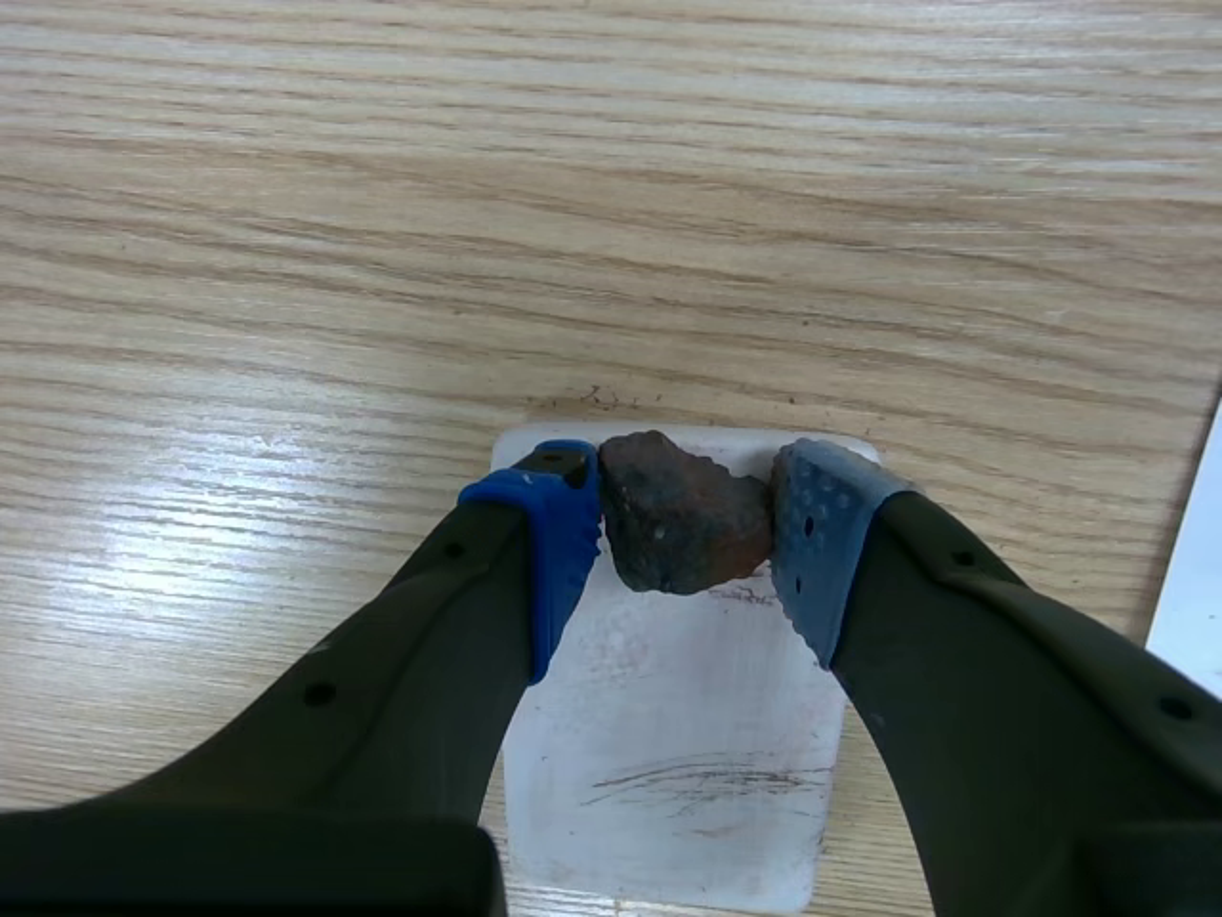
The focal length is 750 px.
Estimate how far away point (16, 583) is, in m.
0.158
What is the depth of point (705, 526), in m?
0.125
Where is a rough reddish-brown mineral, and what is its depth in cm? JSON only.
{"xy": [690, 526], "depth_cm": 12.5}
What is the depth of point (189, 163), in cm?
11.9
